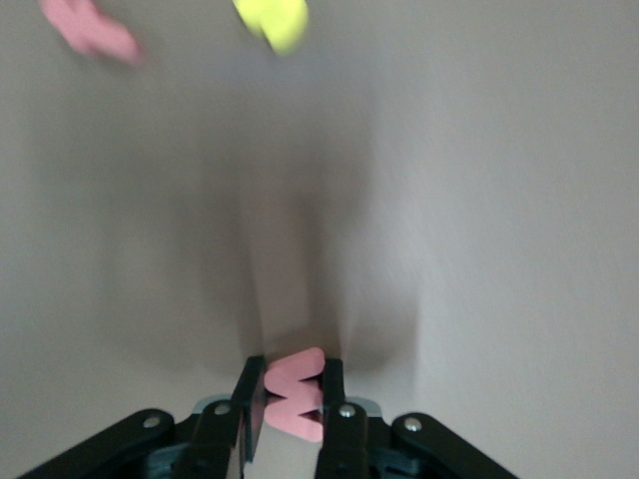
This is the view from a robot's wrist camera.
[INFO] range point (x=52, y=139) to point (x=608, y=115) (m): 0.215
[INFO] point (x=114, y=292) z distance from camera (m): 0.153
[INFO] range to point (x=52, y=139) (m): 0.146
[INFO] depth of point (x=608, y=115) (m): 0.149
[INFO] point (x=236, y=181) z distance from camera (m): 0.149
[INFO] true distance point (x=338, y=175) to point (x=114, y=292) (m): 0.101
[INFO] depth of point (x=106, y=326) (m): 0.154
